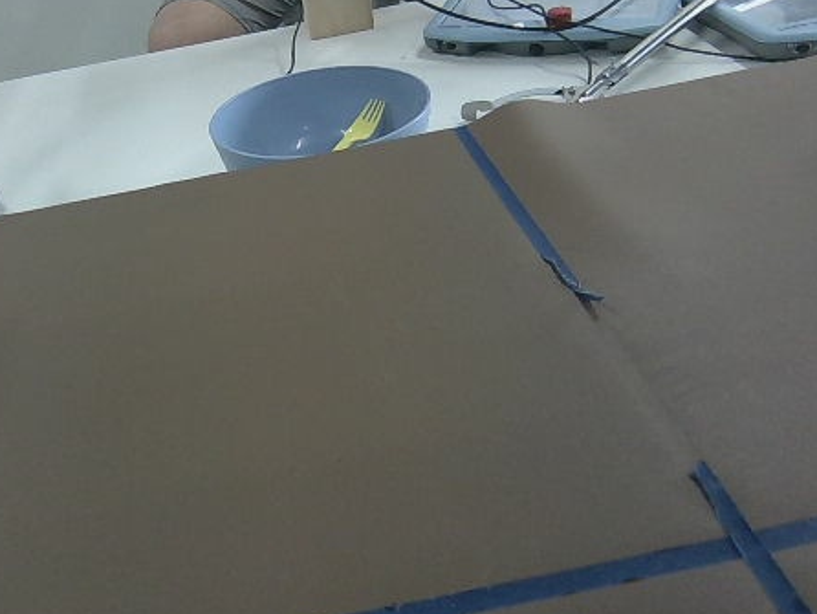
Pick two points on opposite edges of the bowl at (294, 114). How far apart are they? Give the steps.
Real size ≈ 19.5 cm
Edges: (209, 133), (427, 90)
Size in the image = sqrt((427 - 209)^2 + (133 - 90)^2) = 222 px
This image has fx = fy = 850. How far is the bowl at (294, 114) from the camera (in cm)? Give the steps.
Distance = focal length * real size / size in the image = 850 * 19.5 / 222 = 74.7 cm
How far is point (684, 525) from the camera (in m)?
0.33
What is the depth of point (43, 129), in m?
1.06
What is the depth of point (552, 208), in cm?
53.3
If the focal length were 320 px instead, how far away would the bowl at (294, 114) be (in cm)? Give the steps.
Distance = focal length * real size / size in the image = 320 * 19.5 / 222 = 28.1 cm
